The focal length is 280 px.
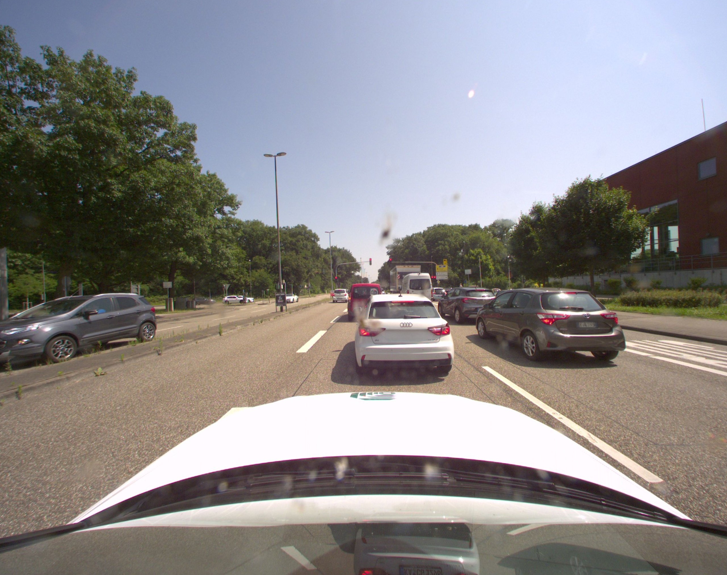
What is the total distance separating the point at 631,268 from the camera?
2682cm

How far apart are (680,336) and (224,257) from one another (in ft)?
124

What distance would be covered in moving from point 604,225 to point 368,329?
19310mm

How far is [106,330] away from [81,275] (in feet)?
87.2

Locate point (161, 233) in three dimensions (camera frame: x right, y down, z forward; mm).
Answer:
(-14511, -3809, 20257)

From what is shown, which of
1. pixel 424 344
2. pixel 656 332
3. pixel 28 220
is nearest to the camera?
pixel 424 344

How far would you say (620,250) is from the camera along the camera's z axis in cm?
1635

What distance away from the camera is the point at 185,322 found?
17689 millimetres

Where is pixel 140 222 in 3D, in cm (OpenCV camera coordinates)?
(-1395, -401, 1764)

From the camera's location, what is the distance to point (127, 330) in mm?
8610

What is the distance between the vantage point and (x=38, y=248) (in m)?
15.8

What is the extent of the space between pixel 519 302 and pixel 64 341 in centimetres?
1142

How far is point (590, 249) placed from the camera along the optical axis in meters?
16.9

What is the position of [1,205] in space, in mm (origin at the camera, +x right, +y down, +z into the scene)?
(-17588, -3916, 13812)

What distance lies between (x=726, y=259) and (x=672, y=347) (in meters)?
22.9

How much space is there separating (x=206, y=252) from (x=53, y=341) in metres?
29.7

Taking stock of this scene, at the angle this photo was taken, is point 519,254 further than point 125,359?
Yes

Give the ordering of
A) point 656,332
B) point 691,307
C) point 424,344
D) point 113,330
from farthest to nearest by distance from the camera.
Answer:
1. point 691,307
2. point 656,332
3. point 113,330
4. point 424,344

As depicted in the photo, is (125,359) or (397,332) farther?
(125,359)

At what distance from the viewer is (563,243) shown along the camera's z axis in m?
17.8

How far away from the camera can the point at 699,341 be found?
737 cm

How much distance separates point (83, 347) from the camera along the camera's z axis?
291 inches

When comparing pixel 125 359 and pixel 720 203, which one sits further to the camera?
pixel 720 203
